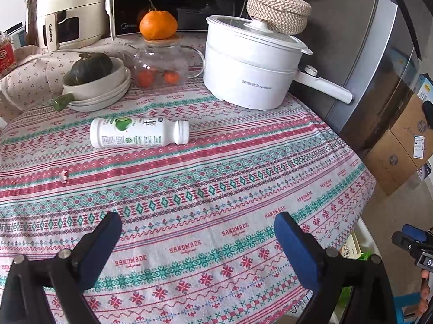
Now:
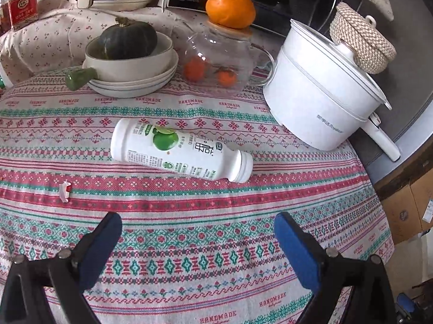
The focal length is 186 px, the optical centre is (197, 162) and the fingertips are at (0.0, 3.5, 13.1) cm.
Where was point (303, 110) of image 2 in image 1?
[231, 82]
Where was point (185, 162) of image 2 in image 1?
[139, 134]
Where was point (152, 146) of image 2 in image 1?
[116, 129]
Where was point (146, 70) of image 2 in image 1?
[108, 85]
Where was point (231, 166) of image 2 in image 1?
[172, 131]
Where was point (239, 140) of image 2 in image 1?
[184, 118]
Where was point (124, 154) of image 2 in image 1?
[100, 141]
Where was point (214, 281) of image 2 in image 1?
[175, 216]
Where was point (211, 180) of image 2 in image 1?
[163, 146]
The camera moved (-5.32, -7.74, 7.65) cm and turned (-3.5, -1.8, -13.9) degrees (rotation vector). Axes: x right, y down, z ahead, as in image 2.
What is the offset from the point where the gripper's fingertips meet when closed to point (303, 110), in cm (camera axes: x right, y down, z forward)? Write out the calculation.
In image 1: (231, 82)
Lens distortion: too large to triangulate
Depth ≈ 26.0 cm
Right of the camera ≈ 17.2 cm
Down from the camera ≈ -8.5 cm
Offset = (right, down, depth) - fingertips = (17.2, -8.5, 26.0) - (0.0, 3.5, 13.1) = (17.2, -12.0, 12.9) cm
Between the fingers? no
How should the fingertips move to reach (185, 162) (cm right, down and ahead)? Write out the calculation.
In image 1: (139, 134)
Lens distortion: small
With the camera's turn undone = (139, 134) rotated by (3.5, 1.8, 13.9) degrees = (154, 110)
Disparity in y = 110 - 162 = -52 px
Pixels from centre = 110 - 162 = -52 px
Depth = (focal length × move down - pixels from centre × move ahead) / disparity = (186 × (-7.74) - (-52) × 7.65) / (-52) = (-1439.64 - (-397.8)) / (-52) = -1041.84 / (-52) = 20.0 cm
Right of the camera = (x - centre x) × depth / focal length = (185 - 197) × 20.0 / 186 = -1.3 cm
Down from the camera = (y - centre y) × depth / focal length = (162 - 162) × 20.0 / 186 = 0.0 cm
Offset = (right, down, depth) - fingertips = (-1.3, 0.0, 20.0) - (0.0, 3.5, 13.1) = (-1.3, -3.5, 6.9) cm
Between the fingers? no
